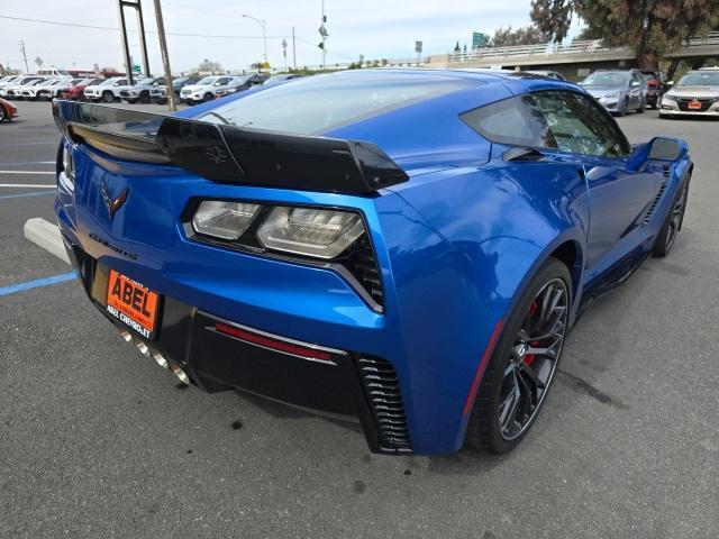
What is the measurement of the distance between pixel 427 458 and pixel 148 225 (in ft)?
4.22

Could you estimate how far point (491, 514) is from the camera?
1.75 meters

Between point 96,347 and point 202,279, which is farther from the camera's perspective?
point 96,347

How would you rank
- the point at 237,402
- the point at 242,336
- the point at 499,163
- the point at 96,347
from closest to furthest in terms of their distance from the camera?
the point at 242,336 < the point at 499,163 < the point at 237,402 < the point at 96,347

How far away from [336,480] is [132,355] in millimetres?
1322

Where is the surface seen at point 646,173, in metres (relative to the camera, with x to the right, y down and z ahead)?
(1.68, -0.56, 3.13)

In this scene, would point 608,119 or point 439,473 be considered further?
point 608,119

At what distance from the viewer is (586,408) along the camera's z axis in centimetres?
233

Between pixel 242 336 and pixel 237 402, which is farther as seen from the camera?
pixel 237 402

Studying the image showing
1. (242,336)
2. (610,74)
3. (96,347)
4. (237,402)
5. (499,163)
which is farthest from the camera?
(610,74)

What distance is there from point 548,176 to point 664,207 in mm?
2186

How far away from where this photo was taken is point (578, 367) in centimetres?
266

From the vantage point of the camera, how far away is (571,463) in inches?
78.5

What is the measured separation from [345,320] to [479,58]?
187ft

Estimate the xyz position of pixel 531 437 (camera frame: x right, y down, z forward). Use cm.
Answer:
(69, 67, 215)

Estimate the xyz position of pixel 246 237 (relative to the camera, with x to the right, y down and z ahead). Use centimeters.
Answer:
(-32, -9, 150)

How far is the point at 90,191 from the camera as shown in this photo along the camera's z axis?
1.92 metres

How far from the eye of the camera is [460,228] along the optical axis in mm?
1543

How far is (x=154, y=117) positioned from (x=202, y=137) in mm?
364

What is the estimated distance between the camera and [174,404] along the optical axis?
7.44ft

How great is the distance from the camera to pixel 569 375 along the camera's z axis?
2584mm

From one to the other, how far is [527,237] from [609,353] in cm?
139

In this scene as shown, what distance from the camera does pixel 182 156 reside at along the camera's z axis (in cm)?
155
